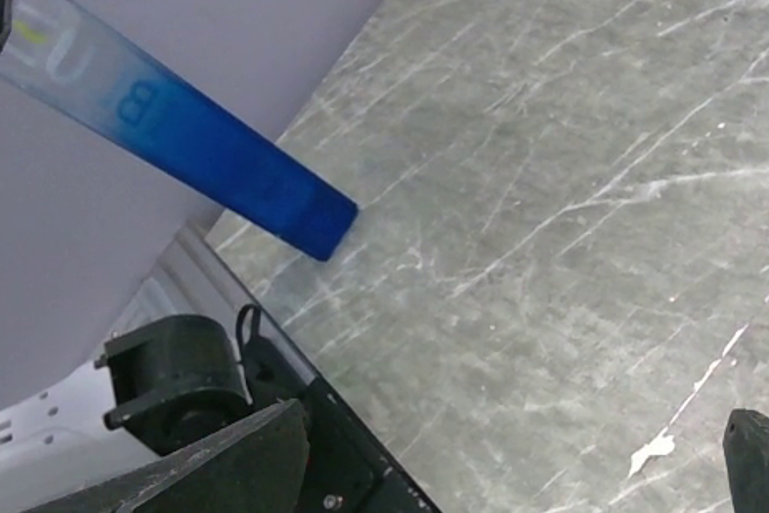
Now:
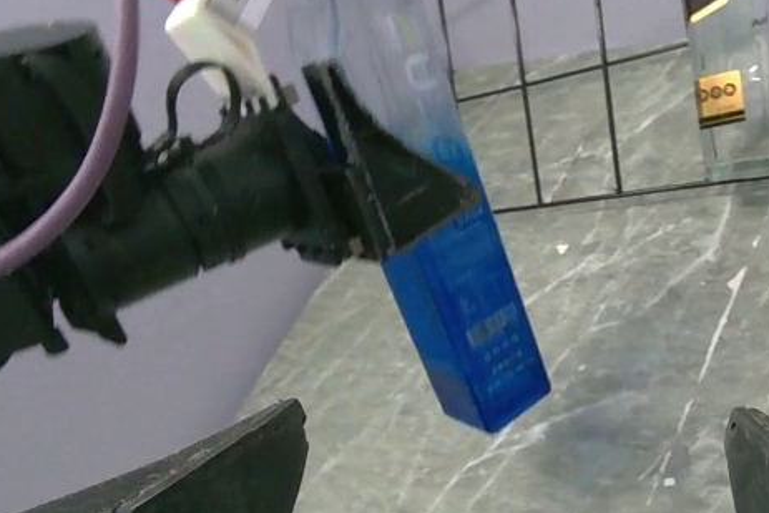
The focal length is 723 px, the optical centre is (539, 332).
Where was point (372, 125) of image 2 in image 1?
out of view
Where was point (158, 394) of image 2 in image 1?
[229, 54]
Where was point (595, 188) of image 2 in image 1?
out of view
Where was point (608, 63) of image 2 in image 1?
out of view
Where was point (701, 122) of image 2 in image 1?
out of view
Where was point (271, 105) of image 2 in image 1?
out of view
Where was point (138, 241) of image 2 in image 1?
moved
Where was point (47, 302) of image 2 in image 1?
moved
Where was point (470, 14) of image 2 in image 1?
out of view
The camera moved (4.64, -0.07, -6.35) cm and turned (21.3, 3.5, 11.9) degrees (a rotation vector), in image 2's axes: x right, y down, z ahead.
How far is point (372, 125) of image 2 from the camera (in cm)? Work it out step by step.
Match in image 1: out of view, so can't triangulate
Depth ~ 35.6 cm
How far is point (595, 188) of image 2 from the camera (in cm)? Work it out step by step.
Match in image 1: out of view, so can't triangulate
Depth ~ 68.4 cm
